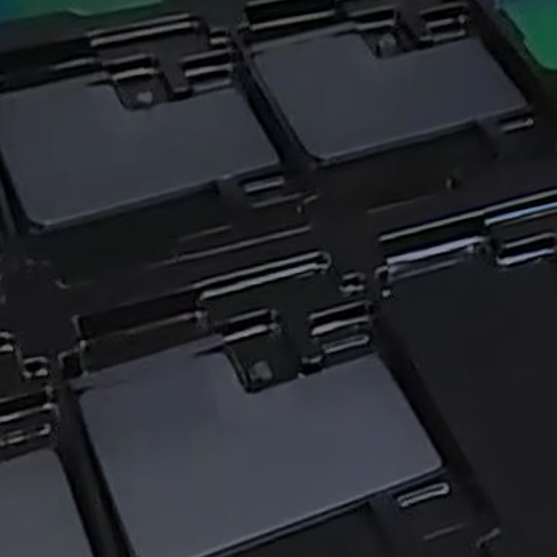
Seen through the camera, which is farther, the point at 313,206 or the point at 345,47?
the point at 345,47

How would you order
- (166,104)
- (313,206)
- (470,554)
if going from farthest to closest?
(166,104) > (313,206) > (470,554)

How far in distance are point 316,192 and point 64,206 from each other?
0.086m

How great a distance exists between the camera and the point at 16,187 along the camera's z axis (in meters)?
0.376

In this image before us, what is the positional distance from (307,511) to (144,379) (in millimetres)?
64

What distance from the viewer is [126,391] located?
12.71 inches

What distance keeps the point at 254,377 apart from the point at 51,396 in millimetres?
59

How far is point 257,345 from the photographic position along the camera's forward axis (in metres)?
0.335

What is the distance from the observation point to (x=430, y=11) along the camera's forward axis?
1.468 ft

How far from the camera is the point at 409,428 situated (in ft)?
1.044

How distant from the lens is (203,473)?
30.7cm

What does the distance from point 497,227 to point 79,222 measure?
0.461 ft

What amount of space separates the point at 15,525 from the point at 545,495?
0.478 feet

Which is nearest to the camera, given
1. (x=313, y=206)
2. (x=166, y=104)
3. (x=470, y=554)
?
(x=470, y=554)

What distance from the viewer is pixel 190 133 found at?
0.400 m

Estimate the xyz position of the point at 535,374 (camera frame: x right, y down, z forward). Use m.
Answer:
(0.078, 0.029, 0.329)

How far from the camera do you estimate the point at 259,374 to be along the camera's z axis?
32.7cm

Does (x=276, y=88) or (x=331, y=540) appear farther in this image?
(x=276, y=88)

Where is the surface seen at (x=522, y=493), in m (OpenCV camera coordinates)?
(0.068, 0.060, 0.302)

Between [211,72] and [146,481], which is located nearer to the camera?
[146,481]

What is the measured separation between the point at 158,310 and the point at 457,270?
9.7 centimetres

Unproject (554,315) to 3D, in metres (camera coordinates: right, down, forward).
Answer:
(0.088, 0.012, 0.346)

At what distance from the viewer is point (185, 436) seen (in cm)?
31.5
